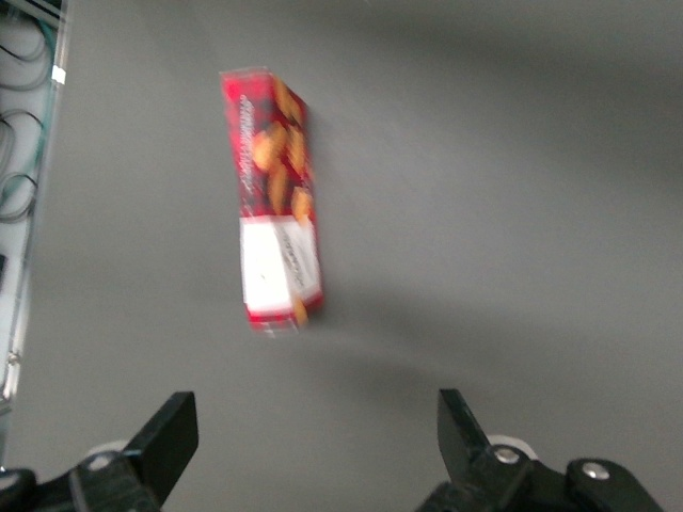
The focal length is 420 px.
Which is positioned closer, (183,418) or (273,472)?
(183,418)

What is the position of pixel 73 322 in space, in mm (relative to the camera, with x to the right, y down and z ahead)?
(-324, 73, 491)

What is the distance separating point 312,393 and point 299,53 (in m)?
0.361

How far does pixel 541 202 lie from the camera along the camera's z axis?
402 mm

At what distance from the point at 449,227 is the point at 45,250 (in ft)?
1.527

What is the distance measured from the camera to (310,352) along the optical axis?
453 mm

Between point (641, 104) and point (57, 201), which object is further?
point (57, 201)

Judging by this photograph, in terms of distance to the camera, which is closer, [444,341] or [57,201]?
[444,341]

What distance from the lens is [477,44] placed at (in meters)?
0.397

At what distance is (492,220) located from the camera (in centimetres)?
41.1

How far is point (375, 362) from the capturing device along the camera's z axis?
44.3 centimetres

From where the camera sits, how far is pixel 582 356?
40.9 cm

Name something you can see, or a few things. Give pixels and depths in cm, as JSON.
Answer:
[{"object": "red cookie box", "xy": [274, 196], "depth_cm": 35.8}, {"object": "bare grey table", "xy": [513, 212], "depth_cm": 40.7}]

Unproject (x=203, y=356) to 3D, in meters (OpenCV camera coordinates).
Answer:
(-0.161, 0.109, 0.472)

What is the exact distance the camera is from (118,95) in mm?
455

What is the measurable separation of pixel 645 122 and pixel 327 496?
19.82 inches

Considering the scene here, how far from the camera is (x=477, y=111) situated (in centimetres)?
40.3

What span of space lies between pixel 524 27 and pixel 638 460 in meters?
0.438
